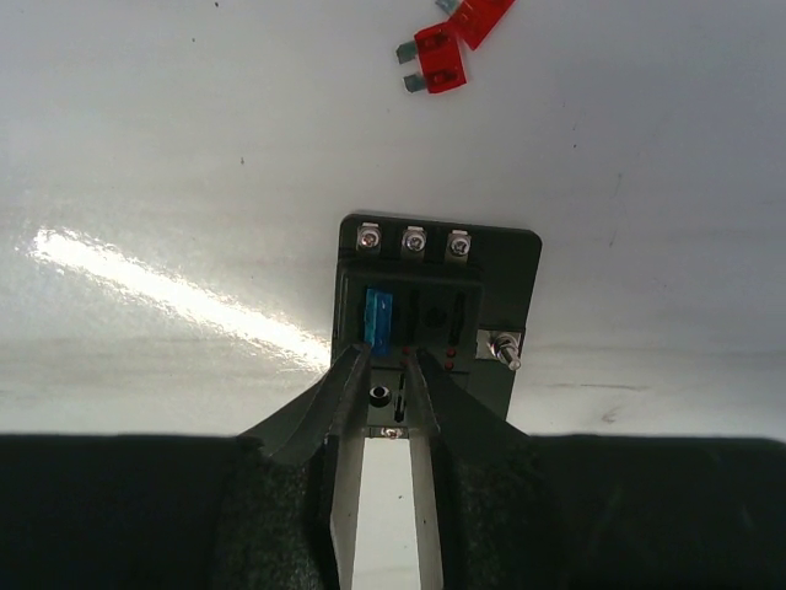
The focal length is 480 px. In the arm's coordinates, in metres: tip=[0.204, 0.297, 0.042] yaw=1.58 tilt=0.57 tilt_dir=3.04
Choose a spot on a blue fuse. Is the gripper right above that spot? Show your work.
Blue fuse: at (377, 318)
Where the gripper would land: (377, 344)
Gap right in the picture ≈ 0.000 m
Gap up in the picture ≈ 0.010 m
Picture right, in the arm's axes = (cos(yaw), sin(yaw)) = (cos(1.58), sin(1.58)) = (-0.009, 1.000)
Picture up, in the arm's axes = (-sin(yaw), cos(yaw)) = (-1.000, -0.009)
Move = gap right * picture right + gap up * picture up = 0.000 * (-0.009, 1.000) + 0.010 * (-1.000, -0.009) = (-0.010, 0.000) m
Target = tip + move = (0.204, 0.297) + (-0.010, 0.000) = (0.194, 0.297) m
Length of the move = sqrt((-0.010)^2 + 0.000^2) = 0.010 m
Lined up (within 0.02 m)? 0.010 < 0.02, so yes
